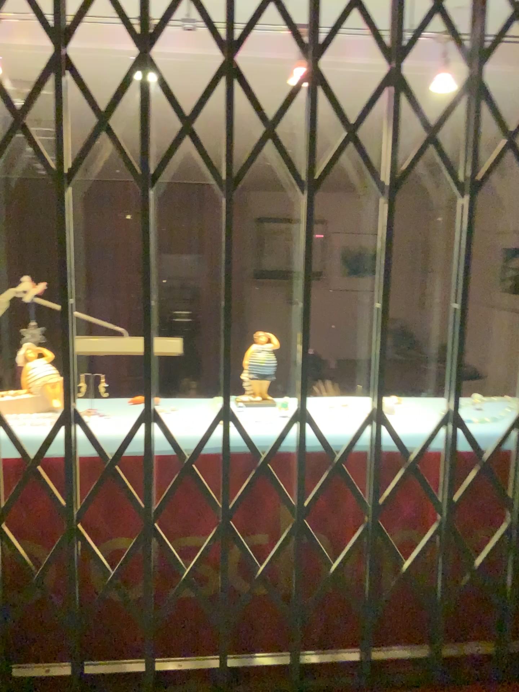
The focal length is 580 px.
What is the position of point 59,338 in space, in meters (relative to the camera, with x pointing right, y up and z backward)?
(-0.34, 0.00, -1.00)

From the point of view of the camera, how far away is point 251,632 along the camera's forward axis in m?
1.25

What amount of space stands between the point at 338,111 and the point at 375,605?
102 centimetres

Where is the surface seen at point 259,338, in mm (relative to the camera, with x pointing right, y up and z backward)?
(3, 1, -1502)

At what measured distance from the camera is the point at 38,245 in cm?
412

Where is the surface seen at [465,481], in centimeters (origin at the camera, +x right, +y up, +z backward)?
(43, -29, -119)

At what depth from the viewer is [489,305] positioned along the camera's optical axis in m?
3.85

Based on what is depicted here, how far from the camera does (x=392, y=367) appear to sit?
432 centimetres

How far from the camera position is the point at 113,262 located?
414 cm

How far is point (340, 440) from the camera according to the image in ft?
3.82

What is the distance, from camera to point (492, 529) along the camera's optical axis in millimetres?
1276

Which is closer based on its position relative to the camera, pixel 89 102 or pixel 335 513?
pixel 89 102

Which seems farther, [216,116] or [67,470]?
[216,116]

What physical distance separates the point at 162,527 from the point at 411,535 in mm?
533

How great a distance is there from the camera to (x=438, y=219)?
4.62 meters

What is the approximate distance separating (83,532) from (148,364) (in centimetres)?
41

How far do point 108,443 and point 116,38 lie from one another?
1.24 m

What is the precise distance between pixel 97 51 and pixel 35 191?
2565 mm

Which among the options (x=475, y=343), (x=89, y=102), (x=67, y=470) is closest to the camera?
(x=89, y=102)

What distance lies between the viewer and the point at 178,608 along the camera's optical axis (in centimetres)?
123

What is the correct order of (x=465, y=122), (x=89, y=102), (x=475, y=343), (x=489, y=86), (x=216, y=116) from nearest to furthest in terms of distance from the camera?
1. (x=89, y=102)
2. (x=465, y=122)
3. (x=489, y=86)
4. (x=216, y=116)
5. (x=475, y=343)

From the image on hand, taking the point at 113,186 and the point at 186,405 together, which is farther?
the point at 113,186

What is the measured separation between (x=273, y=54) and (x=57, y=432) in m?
1.33
